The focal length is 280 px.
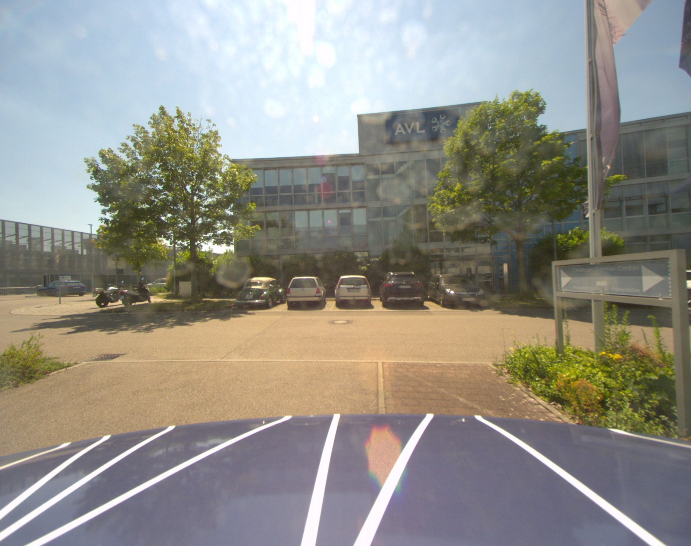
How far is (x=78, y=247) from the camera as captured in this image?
39.8 meters

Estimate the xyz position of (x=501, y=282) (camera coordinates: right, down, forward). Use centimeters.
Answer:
(1037, 67, 1864)

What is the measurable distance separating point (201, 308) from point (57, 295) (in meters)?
21.7

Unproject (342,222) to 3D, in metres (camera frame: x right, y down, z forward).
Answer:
(-0.29, -4.68, 25.79)

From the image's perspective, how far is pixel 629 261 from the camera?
795 inches

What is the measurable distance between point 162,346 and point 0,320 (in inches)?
416

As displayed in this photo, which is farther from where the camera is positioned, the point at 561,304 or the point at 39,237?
the point at 39,237

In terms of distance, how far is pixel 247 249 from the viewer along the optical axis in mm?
22446

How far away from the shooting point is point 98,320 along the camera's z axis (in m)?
10.7

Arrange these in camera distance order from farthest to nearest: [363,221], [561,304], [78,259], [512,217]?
[78,259]
[363,221]
[512,217]
[561,304]

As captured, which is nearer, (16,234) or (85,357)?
(85,357)

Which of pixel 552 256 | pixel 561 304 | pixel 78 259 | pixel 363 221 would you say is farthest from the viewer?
pixel 78 259

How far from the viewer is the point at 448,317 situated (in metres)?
10.7

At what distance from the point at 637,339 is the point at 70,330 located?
54.0 ft

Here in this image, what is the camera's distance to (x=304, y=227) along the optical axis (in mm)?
22674

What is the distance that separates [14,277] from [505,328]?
168 feet

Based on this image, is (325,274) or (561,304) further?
(325,274)

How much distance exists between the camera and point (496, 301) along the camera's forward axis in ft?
46.7

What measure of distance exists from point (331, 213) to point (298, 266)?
6.17 m

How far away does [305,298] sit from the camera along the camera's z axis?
482 inches

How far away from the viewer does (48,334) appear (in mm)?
8197

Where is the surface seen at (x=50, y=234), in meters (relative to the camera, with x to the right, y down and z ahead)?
(-40.52, -5.21, 36.53)

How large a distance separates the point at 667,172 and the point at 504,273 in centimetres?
1332
